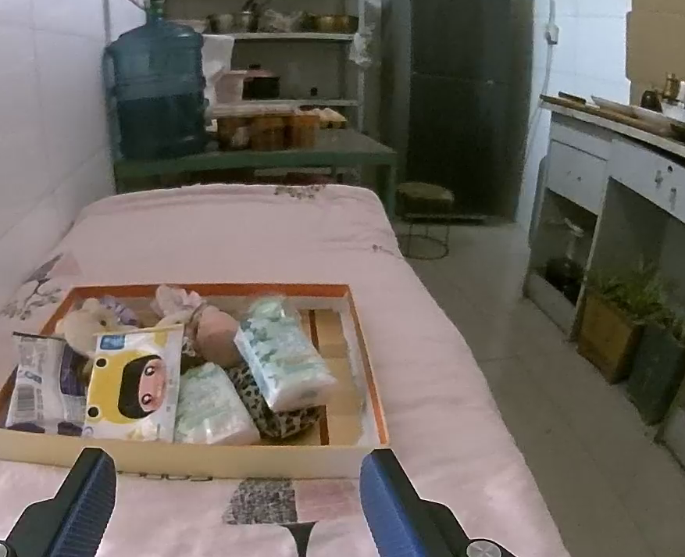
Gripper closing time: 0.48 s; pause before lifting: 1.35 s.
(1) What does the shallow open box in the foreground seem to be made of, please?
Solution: Cardboard
(2) What's the distance to the tray at pixel <173, 466> from the camera position? A rough figure will do.
Solution: 29 centimetres.
(3) For this image, determine the depth of the spot at pixel <314, 62>. A rough figure will do.
Solution: 244 centimetres.
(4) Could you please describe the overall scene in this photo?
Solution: A shallow box holding several packets and soft items sits on a surface covered with pink fabric, with two gripper fingers visible at the bottom edge. Behind it are a green table, shelves with kitchenware and a dark, tall door or cabinet. On the right there is a counter with drawers, and potted plants stand near the floor.
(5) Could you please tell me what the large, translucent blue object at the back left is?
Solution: It is a large water jug.
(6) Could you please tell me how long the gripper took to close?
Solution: The gripper took 0.48 s to close.
